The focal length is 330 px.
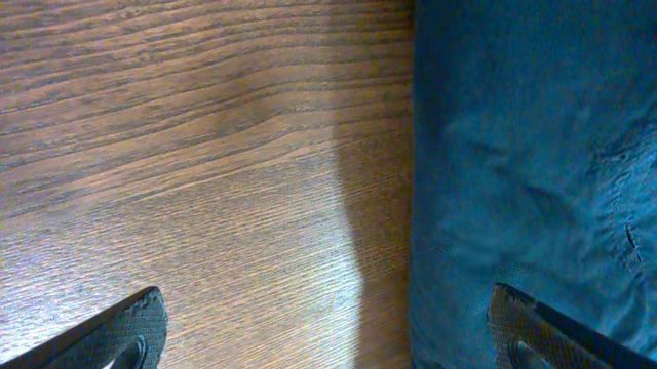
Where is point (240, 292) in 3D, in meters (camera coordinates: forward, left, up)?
(0.144, 0.039, -0.047)

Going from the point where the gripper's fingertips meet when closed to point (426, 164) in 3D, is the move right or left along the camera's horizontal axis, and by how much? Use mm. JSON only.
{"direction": "right", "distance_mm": 43}

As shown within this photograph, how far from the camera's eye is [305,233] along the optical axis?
0.480 ft

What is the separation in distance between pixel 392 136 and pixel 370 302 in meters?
0.084

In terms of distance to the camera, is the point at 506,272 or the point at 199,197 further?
the point at 506,272

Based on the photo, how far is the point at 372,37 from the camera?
0.132 metres

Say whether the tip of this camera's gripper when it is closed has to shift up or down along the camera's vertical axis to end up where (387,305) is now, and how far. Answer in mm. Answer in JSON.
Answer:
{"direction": "down", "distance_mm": 29}

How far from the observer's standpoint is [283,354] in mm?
160

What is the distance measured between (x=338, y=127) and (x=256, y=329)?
3.86 inches

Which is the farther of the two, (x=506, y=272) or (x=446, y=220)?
(x=506, y=272)

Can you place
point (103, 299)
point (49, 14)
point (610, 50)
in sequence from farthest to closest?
1. point (610, 50)
2. point (103, 299)
3. point (49, 14)

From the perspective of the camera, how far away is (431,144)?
0.142m

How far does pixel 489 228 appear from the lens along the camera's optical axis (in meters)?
0.161

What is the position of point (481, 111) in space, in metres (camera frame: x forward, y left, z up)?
(0.143, -0.065, 0.032)

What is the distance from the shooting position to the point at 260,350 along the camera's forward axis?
0.155 metres

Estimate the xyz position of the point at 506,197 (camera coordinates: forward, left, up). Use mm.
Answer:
(160, -85, -6)

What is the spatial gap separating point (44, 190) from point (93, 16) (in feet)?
0.193

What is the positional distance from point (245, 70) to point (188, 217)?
0.197 ft

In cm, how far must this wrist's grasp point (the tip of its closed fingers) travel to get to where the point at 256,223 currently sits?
5.5

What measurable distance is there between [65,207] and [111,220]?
0.015 meters

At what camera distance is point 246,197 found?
0.134 m

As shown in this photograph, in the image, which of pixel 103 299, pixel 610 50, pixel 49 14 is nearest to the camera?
pixel 49 14

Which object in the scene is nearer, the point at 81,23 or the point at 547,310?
the point at 547,310

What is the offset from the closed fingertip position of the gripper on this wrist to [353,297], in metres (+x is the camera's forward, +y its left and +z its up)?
(0.070, -0.013, -0.022)

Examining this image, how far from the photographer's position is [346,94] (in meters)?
0.135

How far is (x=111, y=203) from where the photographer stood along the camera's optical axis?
0.387 ft

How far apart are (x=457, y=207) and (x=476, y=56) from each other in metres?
0.065
